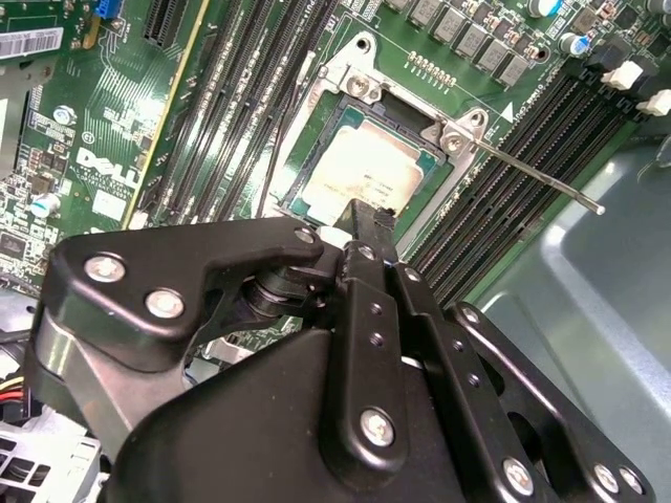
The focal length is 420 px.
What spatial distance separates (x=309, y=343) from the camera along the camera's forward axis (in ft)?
0.27

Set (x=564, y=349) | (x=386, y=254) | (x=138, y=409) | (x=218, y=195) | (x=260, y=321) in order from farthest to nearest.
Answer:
(x=218, y=195) > (x=564, y=349) > (x=386, y=254) > (x=260, y=321) > (x=138, y=409)

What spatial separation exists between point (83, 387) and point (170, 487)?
0.03 meters

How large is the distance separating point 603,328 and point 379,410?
0.13 metres

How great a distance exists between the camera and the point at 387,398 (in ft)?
0.23

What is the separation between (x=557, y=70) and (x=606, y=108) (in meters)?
0.03

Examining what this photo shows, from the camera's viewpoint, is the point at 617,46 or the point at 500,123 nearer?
the point at 617,46

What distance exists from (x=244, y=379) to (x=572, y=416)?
0.08 metres

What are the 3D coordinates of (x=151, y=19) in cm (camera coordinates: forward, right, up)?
(14.3, -6.4, 8.0)

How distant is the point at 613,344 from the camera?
0.487 feet

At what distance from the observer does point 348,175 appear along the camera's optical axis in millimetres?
176

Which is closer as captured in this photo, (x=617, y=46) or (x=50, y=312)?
(x=50, y=312)

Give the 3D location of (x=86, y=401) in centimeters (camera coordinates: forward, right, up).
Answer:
(6.6, -4.0, -2.5)

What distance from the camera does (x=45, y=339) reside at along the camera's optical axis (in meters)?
0.07

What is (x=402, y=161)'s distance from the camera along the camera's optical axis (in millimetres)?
174

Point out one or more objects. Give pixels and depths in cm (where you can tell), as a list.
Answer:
- cpu (370, 173): 17.6 cm
- thin locking lever (535, 175)

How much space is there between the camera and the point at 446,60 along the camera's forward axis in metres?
0.16

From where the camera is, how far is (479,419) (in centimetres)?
7.4
